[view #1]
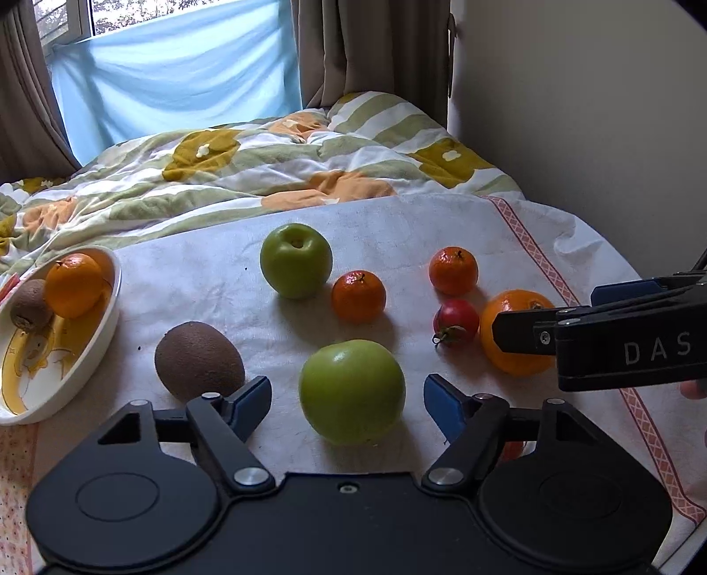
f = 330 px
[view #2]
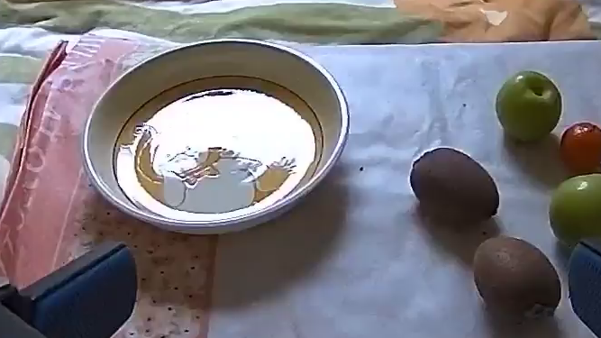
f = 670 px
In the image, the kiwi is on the right.
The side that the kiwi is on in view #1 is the left.
